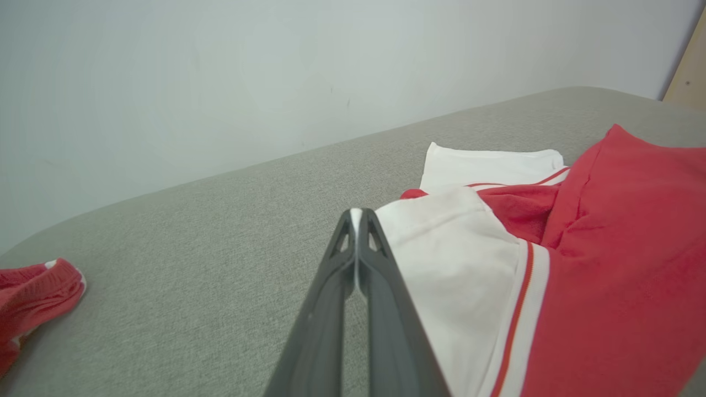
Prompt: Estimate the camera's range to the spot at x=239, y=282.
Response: Around 7.9 inches.

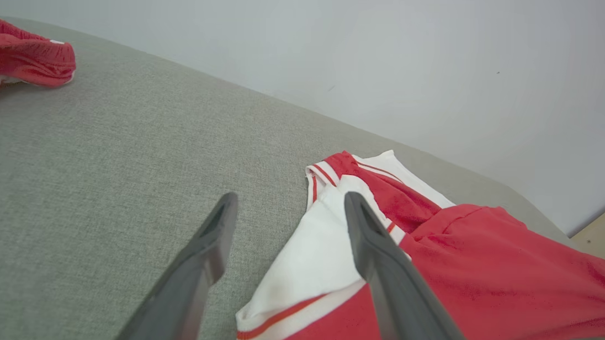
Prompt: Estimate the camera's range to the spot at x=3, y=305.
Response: Around 4.0 inches.

